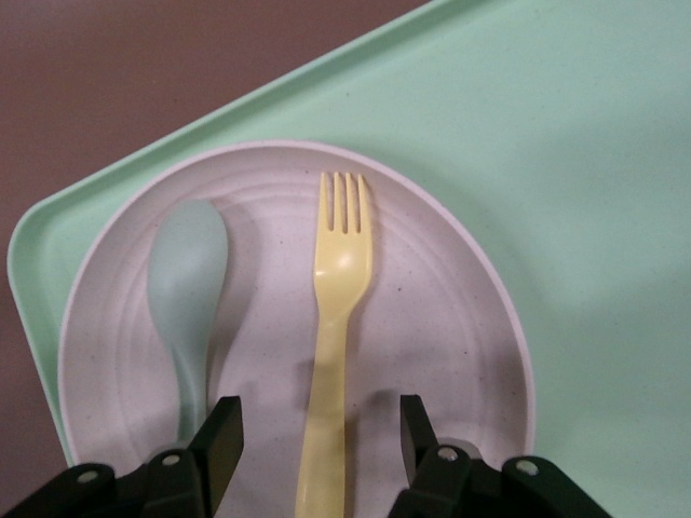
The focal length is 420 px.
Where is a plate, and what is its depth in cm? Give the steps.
Position in the image: (435, 334)
Opposite edges: (293, 141), (297, 472)
Apparent span = sqrt((297 - 293)^2 + (472 - 141)^2) = 331 px
Actual span ≈ 14.2 cm
Distance = focal length * actual span / apparent span = 420 * 14.2 / 331 = 18.0 cm
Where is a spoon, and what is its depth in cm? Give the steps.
Position in the image: (188, 259)
Opposite edges: (151, 314), (213, 323)
Apparent span = sqrt((213 - 151)^2 + (323 - 314)^2) = 63 px
Actual span ≈ 2.5 cm
Distance = focal length * actual span / apparent span = 420 * 2.5 / 63 = 16.7 cm
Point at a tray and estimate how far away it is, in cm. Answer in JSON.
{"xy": [538, 113], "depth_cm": 16.3}
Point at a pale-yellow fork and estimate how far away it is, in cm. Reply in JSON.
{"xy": [343, 242], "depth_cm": 16.7}
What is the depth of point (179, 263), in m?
0.17
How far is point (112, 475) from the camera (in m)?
0.11
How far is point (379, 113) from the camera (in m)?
0.18
